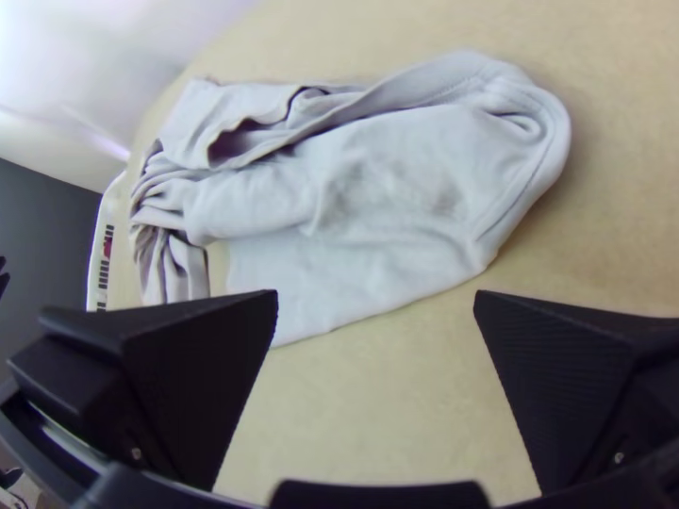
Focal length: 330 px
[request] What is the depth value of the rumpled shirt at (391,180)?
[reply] 15.8 cm
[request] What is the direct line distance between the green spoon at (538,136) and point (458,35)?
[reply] I can't tell, because I don't see any green spoon.
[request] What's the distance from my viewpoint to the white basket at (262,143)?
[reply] I can't tell, because I don't see any white basket.
